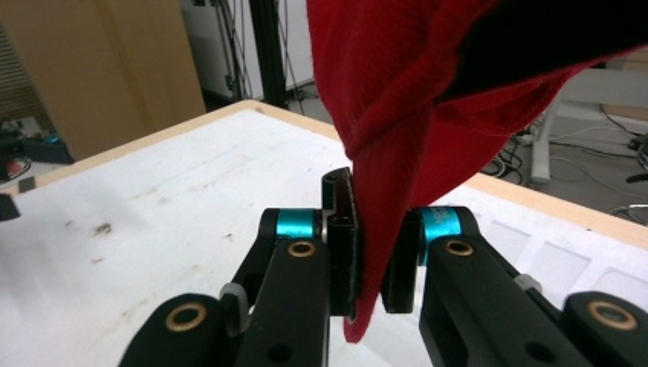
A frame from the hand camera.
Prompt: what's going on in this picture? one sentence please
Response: a black robot gripper with shiny blue bits is holding a piece of red fabric above a white table with a light wooden edge, with cables and a big brown panel in the background.

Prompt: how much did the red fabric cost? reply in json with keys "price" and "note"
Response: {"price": null, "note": "can't tell the price from the photo"}

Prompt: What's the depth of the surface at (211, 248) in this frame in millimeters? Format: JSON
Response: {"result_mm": 355}

